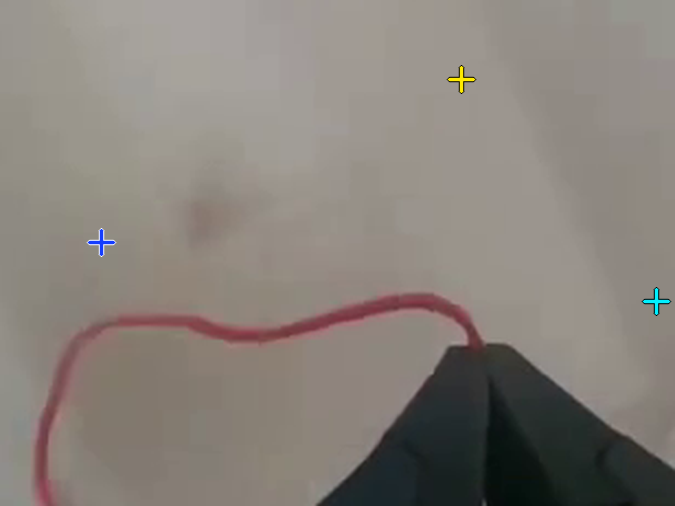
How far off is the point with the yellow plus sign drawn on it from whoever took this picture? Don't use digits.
twenty centimetres
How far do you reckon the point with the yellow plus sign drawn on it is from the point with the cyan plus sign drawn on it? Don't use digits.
nine centimetres
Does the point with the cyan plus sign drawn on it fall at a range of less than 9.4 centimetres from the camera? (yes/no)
no
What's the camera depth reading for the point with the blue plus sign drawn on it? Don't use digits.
eighteen centimetres
